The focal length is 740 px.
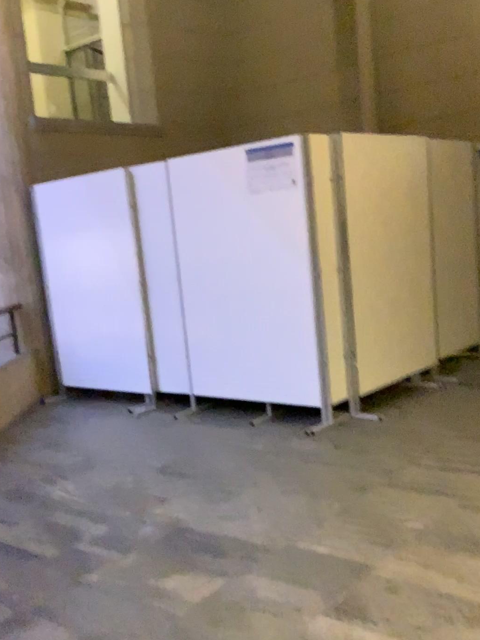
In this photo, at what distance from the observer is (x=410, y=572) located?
2.89 meters

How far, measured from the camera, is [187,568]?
3126mm

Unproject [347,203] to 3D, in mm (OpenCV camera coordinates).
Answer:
(716, -776, 4947)

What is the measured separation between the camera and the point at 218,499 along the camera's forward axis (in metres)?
3.94

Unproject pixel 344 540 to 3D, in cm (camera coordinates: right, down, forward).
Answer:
(46, 97, 325)

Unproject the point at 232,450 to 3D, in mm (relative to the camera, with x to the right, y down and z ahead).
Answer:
(-46, 842, 4784)

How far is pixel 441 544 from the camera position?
3120 mm

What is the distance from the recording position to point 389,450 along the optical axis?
4.49 metres

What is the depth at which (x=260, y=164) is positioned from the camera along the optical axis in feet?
16.4

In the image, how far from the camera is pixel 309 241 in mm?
4841

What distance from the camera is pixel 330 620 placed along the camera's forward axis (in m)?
2.58

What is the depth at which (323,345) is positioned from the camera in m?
4.92
